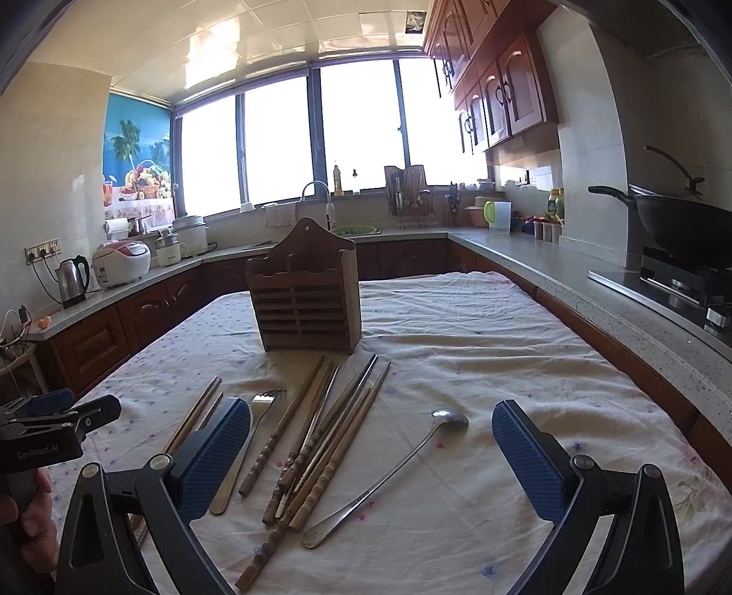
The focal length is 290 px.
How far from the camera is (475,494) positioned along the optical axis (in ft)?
0.515

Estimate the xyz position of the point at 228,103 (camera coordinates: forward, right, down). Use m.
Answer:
(1.898, -1.183, -1.704)

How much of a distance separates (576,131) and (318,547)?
109.5 cm

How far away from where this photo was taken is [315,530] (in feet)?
0.463

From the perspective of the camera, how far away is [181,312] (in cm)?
133.6

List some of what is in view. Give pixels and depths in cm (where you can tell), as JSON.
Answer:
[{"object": "fork", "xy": [239, 459]}, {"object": "long metal spoon", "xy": [391, 469], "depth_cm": 19.2}, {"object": "wok", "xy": [684, 233]}, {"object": "slatted wooden utensil holder", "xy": [307, 299], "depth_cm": 37.8}]

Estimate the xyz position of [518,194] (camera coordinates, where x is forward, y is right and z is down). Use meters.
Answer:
(1.589, 0.965, -0.671)

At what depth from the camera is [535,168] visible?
130.9 centimetres

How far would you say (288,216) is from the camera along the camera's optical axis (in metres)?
1.968

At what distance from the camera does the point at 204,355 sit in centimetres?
40.8

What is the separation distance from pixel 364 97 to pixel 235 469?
2.398m

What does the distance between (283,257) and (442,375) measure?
284 millimetres

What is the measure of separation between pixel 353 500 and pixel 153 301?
1.397 m

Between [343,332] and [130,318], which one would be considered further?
[130,318]

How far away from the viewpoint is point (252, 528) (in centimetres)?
13.9

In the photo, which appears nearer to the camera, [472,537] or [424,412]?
[472,537]

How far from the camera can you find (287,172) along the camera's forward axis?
6.851ft

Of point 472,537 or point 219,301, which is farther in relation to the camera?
point 219,301
